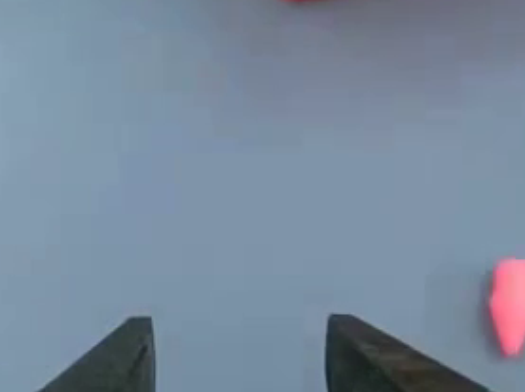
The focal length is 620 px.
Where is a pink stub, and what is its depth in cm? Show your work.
Position in the image: (520, 271)
Edges: (515, 260), (515, 355)
Span in pixels = 355 − 260 = 95 px
True span ≈ 2.5 cm
Depth = focal length × true span / span in pixels = 620 × 2.5 / 95 = 16.3 cm
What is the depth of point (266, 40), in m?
0.215
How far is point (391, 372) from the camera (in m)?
0.081
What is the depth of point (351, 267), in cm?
18.4
